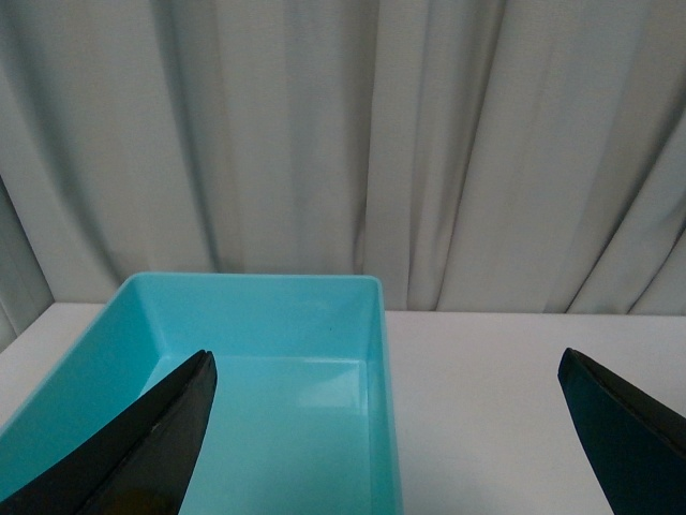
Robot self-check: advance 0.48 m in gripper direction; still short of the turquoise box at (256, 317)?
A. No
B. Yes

A. No

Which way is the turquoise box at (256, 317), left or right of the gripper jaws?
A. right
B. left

B. left

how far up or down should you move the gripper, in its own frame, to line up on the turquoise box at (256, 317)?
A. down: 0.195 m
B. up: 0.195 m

A. down: 0.195 m

